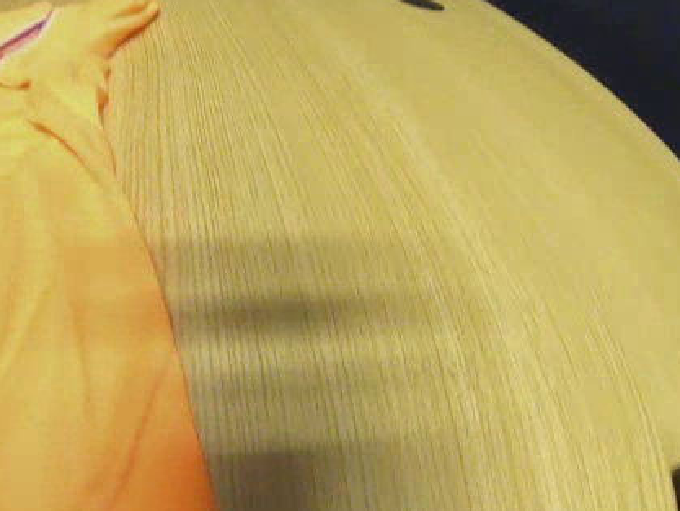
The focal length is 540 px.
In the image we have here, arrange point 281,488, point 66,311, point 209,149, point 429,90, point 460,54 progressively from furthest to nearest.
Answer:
point 460,54
point 429,90
point 209,149
point 66,311
point 281,488

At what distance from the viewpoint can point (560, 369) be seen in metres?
0.221

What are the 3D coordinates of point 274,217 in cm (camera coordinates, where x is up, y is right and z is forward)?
(2.0, -2.9, 24.4)

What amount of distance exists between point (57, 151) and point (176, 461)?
0.642 feet

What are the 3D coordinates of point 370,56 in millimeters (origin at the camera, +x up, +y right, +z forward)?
(183, 39, 401)

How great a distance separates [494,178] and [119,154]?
214mm

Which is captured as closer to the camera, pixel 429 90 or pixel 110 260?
pixel 110 260

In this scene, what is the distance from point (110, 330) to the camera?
18.2cm

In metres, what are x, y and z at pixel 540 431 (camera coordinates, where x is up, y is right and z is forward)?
(-0.073, 0.089, 0.197)

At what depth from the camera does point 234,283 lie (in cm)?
21.2

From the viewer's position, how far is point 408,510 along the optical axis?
162 mm

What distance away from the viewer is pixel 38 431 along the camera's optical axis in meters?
0.148

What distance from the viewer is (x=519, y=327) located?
0.231m

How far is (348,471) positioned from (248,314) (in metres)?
0.078

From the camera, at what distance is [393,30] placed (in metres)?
0.460

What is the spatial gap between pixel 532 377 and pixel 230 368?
0.130 metres

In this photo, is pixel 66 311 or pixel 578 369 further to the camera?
pixel 578 369

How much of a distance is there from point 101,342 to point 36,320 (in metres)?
0.030

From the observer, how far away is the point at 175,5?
0.444 metres

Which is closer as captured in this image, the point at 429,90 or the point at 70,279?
the point at 70,279

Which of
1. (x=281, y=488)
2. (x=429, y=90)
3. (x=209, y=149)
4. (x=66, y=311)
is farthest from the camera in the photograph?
(x=429, y=90)

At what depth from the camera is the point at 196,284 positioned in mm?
208

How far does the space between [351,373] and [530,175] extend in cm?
21.0
